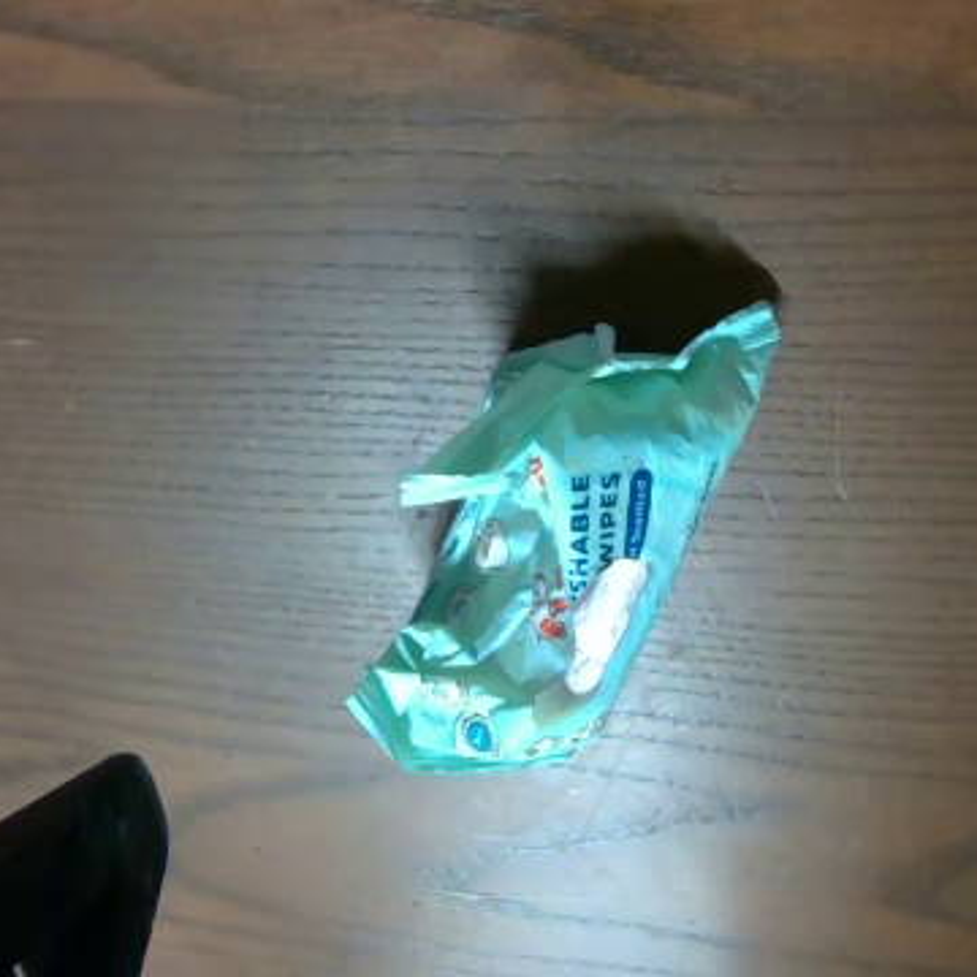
[request] Along the approach axis only, how far from the fingertips to the green packet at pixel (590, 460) (centimetres)?
[reply] 7.2 cm
[request] Should the arm shift up or down, in the image from its camera, to be aimed at the green packet?
[reply] up
[request] How far left or right should I steer the arm to line up with the green packet (centimetres)?
[reply] right by 0.2 cm
